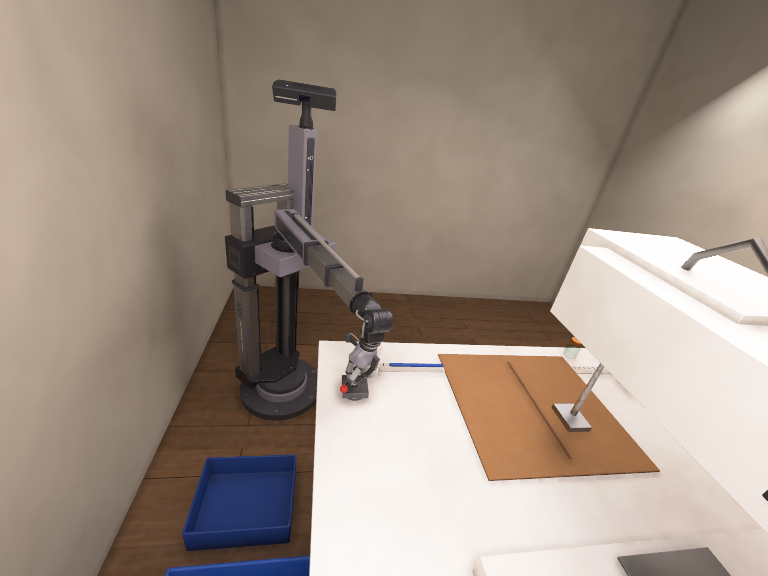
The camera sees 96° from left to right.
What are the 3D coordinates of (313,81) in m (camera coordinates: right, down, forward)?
(-0.494, -1.447, 2.415)

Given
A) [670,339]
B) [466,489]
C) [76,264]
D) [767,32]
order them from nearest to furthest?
[670,339]
[466,489]
[76,264]
[767,32]

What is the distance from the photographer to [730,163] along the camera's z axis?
7.021ft

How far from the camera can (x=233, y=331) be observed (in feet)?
8.373

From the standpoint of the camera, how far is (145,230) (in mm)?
1467

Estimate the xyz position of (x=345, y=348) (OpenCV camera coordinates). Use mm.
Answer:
(-159, 249, 1420)

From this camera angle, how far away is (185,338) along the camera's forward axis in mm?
1996

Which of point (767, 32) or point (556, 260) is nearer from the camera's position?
point (767, 32)

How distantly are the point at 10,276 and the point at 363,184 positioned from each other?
2270 millimetres

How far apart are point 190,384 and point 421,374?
4.981 feet

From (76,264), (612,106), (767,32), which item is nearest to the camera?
(76,264)

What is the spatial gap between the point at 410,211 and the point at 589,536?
2.485m

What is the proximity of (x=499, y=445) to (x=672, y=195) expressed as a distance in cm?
248.7

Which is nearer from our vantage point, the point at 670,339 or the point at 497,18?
the point at 670,339

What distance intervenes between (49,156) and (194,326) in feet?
4.482

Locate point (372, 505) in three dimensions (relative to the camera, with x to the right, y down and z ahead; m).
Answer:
(-0.030, 0.565, 0.896)

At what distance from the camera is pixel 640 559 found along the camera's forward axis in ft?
2.628

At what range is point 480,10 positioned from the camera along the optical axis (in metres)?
2.341

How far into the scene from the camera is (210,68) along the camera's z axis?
7.045 feet

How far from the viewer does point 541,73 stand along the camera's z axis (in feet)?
8.486

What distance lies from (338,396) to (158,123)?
4.678ft

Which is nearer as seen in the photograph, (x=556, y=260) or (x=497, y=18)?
(x=497, y=18)

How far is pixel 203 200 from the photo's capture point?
2.161m
